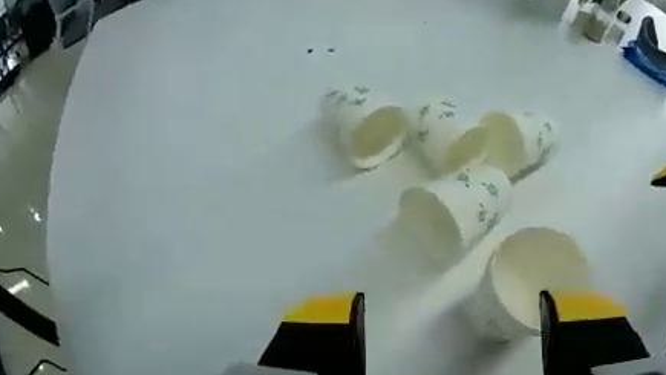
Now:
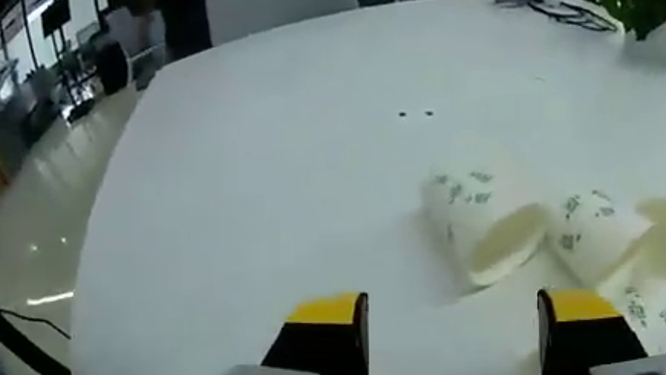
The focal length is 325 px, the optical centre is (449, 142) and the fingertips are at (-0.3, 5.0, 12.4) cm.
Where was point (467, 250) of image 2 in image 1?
[349, 139]
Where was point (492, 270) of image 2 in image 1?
[371, 158]
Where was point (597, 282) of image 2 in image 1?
[442, 165]
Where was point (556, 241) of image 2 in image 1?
[415, 137]
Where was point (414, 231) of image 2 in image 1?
[312, 136]
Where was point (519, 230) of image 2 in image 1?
[387, 127]
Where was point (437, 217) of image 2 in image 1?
[330, 122]
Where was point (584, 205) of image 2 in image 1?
[432, 111]
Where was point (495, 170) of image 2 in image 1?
[372, 86]
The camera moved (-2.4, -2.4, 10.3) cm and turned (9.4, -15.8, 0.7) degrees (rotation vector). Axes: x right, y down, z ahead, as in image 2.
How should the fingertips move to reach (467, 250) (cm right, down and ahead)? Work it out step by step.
Match in image 1: (349, 139)
Lens distortion: too large to triangulate
Depth by eye ≈ 20.5 cm
Right of the camera ≈ 1.2 cm
Down from the camera ≈ 7.1 cm
From the fingertips = (right, down, depth) − fingertips = (1.2, 7.1, 20.5) − (-0.3, 5.0, 12.4) = (1.5, 2.1, 8.1) cm
If I closed now, would that point be between the fingertips? no
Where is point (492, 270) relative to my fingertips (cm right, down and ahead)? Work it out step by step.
Match in image 1: (371, 158)
Lens distortion: too large to triangulate
Depth by eye ≈ 22.5 cm
Right of the camera ≈ 3.1 cm
Down from the camera ≈ 9.4 cm
From the fingertips = (right, down, depth) − fingertips = (3.1, 9.4, 22.5) − (-0.3, 5.0, 12.4) = (3.4, 4.4, 10.1) cm
If I closed now, would that point be between the fingertips? no
